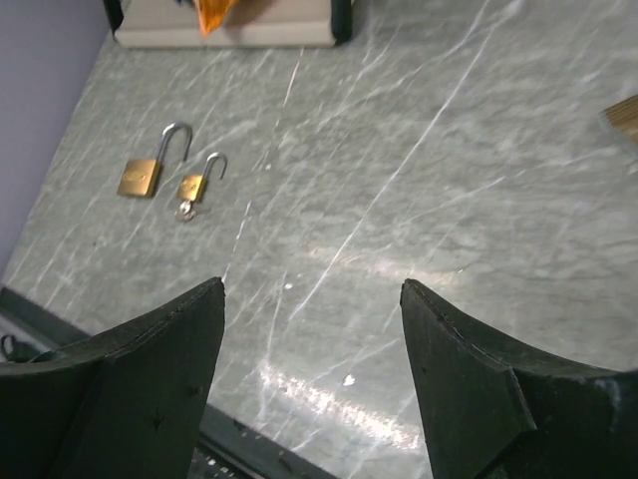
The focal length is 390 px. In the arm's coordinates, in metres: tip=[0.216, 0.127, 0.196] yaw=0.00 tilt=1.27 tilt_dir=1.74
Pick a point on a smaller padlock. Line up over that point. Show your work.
Smaller padlock: pixel (193, 184)
Where the gripper would land: (440, 334)
Error right in the image ~ -0.279 m
Error up in the image ~ 0.193 m
Image right, in the arm's axes = (cos(yaw), sin(yaw)) = (cos(0.00), sin(0.00)) = (1.000, 0.000)
Image up, in the arm's axes = (-sin(yaw), cos(yaw)) = (0.000, 1.000)
Move = error right * image right + error up * image up = -0.279 * (1.000, 0.000) + 0.193 * (0.000, 1.000) = (-0.279, 0.193) m
Goal = tip + move = (0.216, 0.127) + (-0.279, 0.193) = (-0.063, 0.320) m
Distance to move = sqrt((-0.279)**2 + 0.193**2) = 0.339 m
Already lined up (within 0.02 m)? 0.339 >= 0.02, so no
